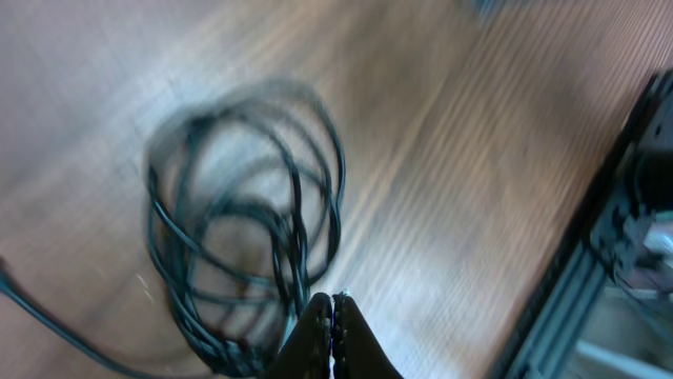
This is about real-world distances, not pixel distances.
Query: What's the straight distance from the spot at pixel (454, 331) over to the spot at pixel (80, 258)? A rough figure will do.
Result: Roughly 288 millimetres.
Query: What's the camera's distance to the spot at pixel (42, 58)? A rough figure will do.
Result: Roughly 199 millimetres.
Query: Depth check: which is nearer the camera, the spot at pixel (256, 222) or the spot at pixel (409, 212)?
Result: The spot at pixel (256, 222).
